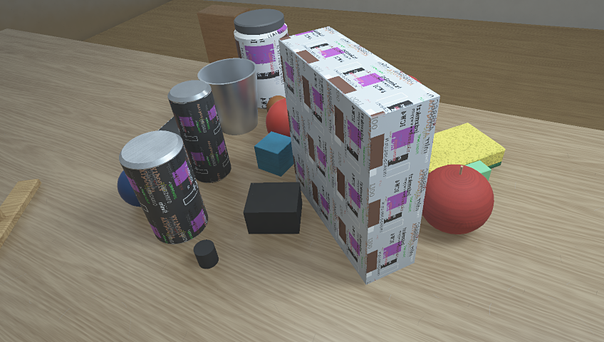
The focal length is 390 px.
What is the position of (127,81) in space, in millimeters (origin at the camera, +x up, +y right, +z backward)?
(189, -368, -828)

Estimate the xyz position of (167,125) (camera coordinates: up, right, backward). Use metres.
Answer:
(0.076, -0.226, -0.659)

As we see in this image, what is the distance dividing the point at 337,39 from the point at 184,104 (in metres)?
0.196

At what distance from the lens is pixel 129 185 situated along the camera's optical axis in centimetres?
48.3

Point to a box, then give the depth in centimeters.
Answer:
(359,146), 30.6 centimeters

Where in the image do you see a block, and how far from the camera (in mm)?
(273, 208), 445 mm

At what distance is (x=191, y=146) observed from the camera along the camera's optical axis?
503mm

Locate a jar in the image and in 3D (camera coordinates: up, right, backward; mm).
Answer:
(263, 49), at (190, -61, -614)

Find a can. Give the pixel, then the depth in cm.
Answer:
[165, 185], 40.6 cm

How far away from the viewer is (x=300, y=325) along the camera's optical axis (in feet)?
1.219

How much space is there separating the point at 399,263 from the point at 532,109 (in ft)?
7.149

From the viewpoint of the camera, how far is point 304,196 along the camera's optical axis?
1.671 ft

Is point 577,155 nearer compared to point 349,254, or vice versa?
point 349,254

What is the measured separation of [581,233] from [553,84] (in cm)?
236.3

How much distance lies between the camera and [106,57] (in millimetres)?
946

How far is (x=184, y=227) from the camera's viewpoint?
0.448 m

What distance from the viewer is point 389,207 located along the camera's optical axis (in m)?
0.341

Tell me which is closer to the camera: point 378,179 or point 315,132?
point 378,179

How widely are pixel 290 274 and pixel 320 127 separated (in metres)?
0.161

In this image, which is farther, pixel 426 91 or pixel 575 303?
pixel 575 303

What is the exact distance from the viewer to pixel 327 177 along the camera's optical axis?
0.402 meters
